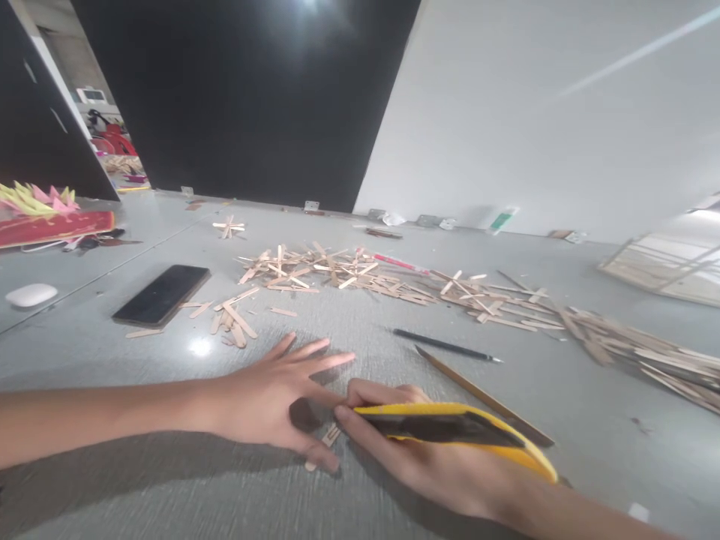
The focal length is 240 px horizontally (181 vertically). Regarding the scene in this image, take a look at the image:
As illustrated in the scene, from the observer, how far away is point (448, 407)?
0.17 metres

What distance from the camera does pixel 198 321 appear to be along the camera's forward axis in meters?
0.29

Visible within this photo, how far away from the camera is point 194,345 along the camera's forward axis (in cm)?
26.0

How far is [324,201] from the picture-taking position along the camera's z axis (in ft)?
2.58

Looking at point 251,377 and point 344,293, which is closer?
point 251,377

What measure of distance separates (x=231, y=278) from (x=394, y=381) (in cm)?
32.0

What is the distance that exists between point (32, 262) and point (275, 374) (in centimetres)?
55.0

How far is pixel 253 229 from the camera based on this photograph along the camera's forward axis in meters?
0.58

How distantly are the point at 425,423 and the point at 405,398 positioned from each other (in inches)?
1.40

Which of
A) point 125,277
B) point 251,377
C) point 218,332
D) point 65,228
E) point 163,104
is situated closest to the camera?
point 251,377

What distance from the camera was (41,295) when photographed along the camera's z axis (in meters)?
0.24

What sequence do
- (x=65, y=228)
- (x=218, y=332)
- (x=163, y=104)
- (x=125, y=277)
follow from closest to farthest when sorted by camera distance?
(x=218, y=332) → (x=125, y=277) → (x=65, y=228) → (x=163, y=104)

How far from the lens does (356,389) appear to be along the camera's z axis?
0.22 metres

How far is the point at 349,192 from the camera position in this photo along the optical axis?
2.514 ft

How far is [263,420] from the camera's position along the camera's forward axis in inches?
7.38

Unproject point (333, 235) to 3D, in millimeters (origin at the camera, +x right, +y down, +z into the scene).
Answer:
(-73, -124, 639)

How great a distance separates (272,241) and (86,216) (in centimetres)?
56.5

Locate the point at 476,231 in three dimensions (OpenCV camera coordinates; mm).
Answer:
(331, -158, 852)

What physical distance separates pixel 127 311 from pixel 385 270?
469 millimetres

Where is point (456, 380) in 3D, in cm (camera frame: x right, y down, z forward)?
(10.9, 17.7, 33.8)

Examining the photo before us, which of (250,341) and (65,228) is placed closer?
(250,341)

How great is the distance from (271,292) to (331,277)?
122 mm

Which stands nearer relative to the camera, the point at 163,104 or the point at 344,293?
the point at 344,293
